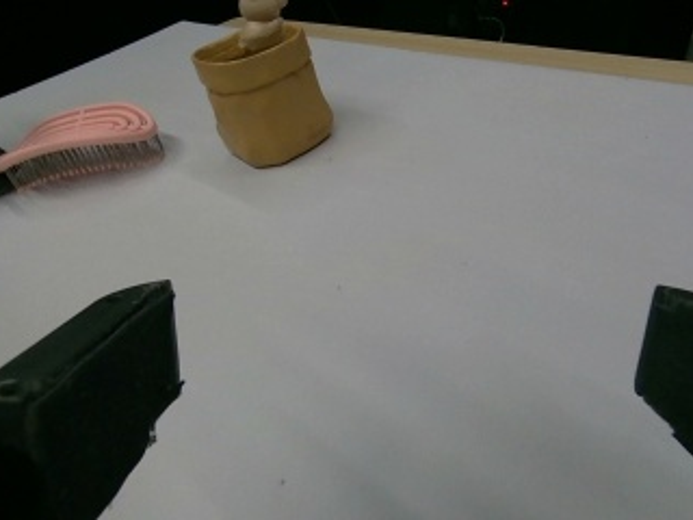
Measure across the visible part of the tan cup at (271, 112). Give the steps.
Actual size ≈ 7.3 cm
Edge pixels: (250, 53), (289, 158)
Apparent size = √((289 - 250)² + (158 - 53)²) = 112 px
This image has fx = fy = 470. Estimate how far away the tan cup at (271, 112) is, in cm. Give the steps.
Depth = focal length · actual size / apparent size = 470 · 7.3 / 112 = 30.6 cm
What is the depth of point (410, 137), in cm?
34.1
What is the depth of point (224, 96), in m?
0.30
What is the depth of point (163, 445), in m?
0.19
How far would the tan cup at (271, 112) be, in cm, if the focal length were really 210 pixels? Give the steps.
Depth = focal length · actual size / apparent size = 210 · 7.3 / 112 = 13.7 cm
